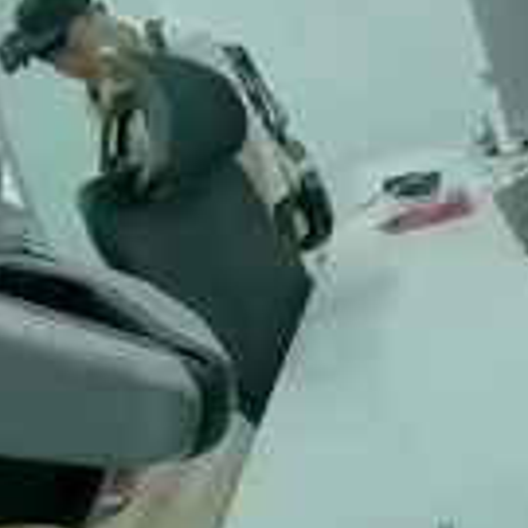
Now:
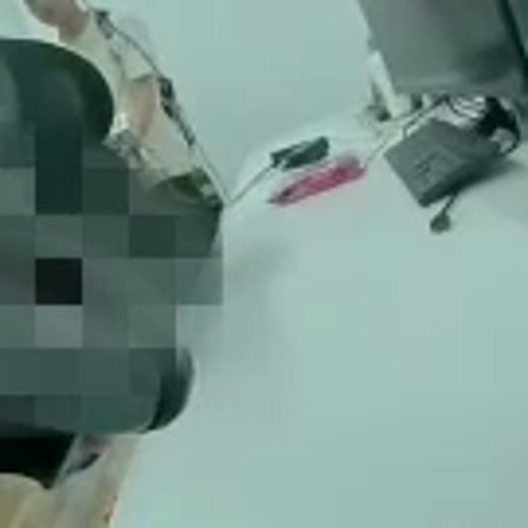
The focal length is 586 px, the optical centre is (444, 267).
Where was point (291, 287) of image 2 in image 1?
[389, 322]
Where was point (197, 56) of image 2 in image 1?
[313, 76]
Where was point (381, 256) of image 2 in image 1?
[483, 302]
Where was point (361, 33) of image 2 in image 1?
[480, 65]
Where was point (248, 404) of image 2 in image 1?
[354, 433]
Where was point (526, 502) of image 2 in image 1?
out of view
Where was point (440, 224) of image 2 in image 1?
out of view
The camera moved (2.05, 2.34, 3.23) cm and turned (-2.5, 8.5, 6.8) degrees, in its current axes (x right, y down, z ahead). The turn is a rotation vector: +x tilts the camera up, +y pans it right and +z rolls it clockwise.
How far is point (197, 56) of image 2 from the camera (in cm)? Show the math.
Same point in image 1: (313, 76)
Lens distortion: too large to triangulate
Estimated depth ≈ 264.1 cm
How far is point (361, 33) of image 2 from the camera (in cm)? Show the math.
Same point in image 1: (480, 65)
Lens distortion: too large to triangulate
Estimated depth ≈ 282.0 cm
